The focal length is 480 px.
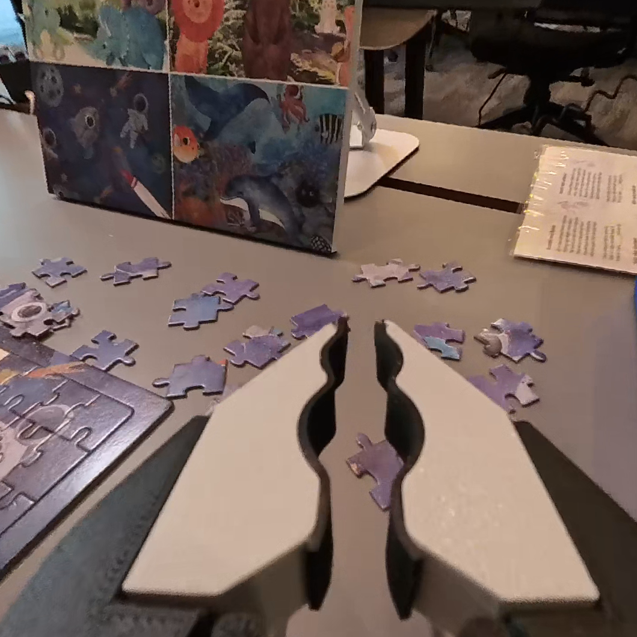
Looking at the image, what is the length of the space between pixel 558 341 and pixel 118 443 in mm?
255

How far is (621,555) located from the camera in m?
0.062

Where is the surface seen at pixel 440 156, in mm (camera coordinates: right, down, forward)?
(129, -163, 512)

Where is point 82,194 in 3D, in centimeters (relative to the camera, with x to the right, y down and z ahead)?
(-21.3, -10.8, 48.3)

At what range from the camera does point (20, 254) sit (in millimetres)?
423

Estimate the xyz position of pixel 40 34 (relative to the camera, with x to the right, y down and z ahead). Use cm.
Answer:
(-22.8, -23.1, 45.6)

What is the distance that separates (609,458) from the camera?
21.4cm

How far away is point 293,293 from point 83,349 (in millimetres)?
137

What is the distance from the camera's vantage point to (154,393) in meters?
0.283

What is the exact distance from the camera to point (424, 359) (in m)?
0.111

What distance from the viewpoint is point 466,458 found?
0.266ft

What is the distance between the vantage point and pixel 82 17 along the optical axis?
16.99 inches

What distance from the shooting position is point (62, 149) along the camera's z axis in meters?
0.478

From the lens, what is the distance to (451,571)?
0.062 metres
